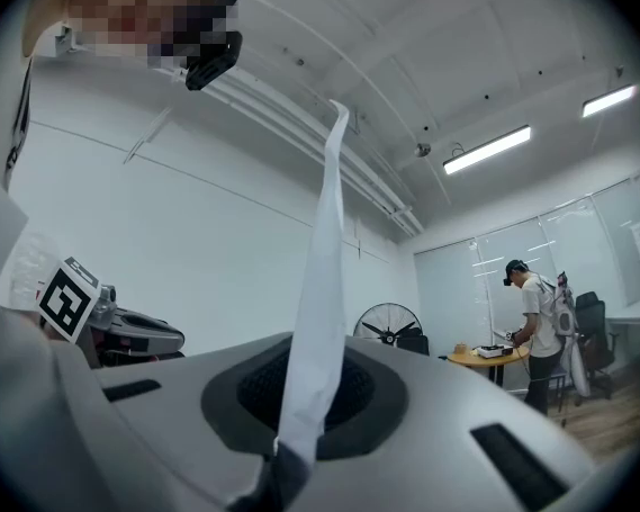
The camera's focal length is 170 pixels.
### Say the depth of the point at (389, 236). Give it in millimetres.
Its depth is about 3151mm.

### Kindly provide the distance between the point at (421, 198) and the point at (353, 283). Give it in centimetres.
roughly 241.3cm

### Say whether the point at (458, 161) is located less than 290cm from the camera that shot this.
Yep.

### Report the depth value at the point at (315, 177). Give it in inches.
Roughly 79.6in.

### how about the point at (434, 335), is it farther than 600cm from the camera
Nope.

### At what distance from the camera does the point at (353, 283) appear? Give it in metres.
About 2.028m from the camera.

